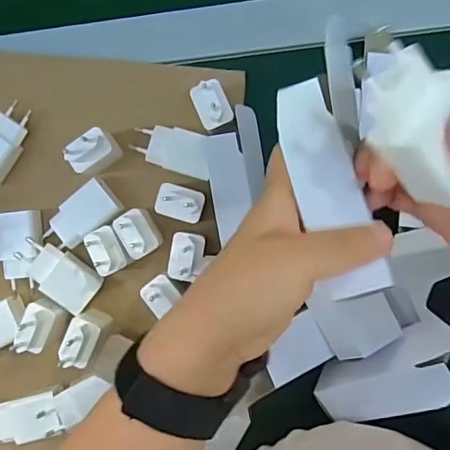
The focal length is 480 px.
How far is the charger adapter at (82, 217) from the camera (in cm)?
44.8
